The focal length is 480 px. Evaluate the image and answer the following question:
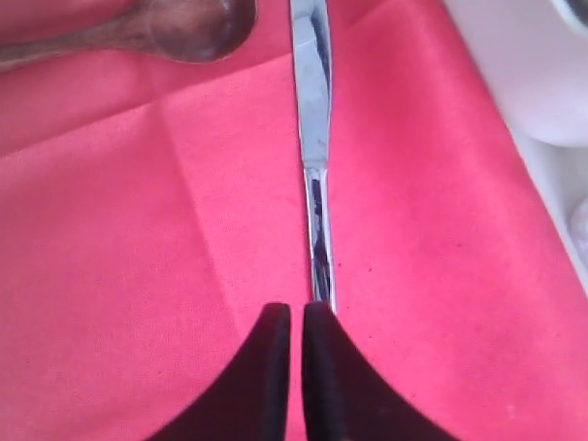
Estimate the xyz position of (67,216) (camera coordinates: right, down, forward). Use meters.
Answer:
(-0.103, -0.002, 0.218)

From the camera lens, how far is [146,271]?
0.714 ft

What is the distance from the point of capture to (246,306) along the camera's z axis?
21.6 cm

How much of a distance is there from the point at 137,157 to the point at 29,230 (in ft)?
0.195

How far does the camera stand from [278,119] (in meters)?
0.212

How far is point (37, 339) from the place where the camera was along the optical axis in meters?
0.222

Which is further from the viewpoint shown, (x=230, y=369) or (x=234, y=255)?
(x=234, y=255)

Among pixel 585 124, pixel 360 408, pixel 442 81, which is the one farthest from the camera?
pixel 442 81

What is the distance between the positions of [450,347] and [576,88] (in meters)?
0.116

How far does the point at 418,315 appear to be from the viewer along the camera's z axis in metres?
0.212

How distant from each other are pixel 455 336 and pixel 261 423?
161mm

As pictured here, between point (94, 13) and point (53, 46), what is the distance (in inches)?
0.92

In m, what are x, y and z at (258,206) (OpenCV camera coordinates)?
(-0.016, -0.006, 0.214)

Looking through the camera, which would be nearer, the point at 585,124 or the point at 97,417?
the point at 585,124

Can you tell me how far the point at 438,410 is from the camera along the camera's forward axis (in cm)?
21.3

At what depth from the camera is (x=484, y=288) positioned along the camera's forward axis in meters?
0.208

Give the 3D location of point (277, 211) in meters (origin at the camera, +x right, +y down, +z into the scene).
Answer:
(-0.008, -0.004, 0.213)

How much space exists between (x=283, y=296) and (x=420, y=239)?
0.215 feet

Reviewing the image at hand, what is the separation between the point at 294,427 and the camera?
0.711 feet

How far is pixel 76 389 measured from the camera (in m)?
0.222

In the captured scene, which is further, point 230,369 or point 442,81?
point 442,81

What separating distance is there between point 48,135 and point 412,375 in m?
0.195

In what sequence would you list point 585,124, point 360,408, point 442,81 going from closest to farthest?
point 360,408
point 585,124
point 442,81
